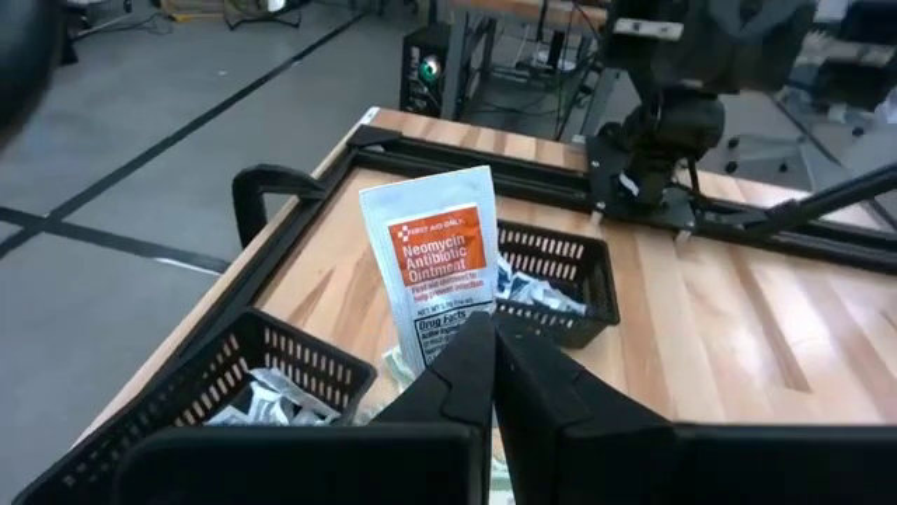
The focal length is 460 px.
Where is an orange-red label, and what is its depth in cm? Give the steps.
Location: (437, 240)
Edge pixels: (397, 255), (481, 236)
Apparent span = √((481 - 397)² + (255 - 236)²) = 86 px
True span ≈ 2.2 cm
Depth = focal length · true span / apparent span = 460 · 2.2 / 86 = 11.8 cm
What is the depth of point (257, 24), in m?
3.515
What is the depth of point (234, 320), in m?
0.312
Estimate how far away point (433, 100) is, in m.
2.180
